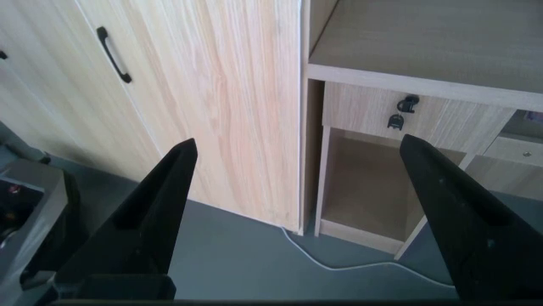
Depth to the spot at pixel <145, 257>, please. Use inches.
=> 3.4in
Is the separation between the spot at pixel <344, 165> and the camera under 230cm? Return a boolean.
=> true
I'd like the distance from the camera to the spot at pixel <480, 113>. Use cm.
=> 42.9cm
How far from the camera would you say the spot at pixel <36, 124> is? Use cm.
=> 91.0cm
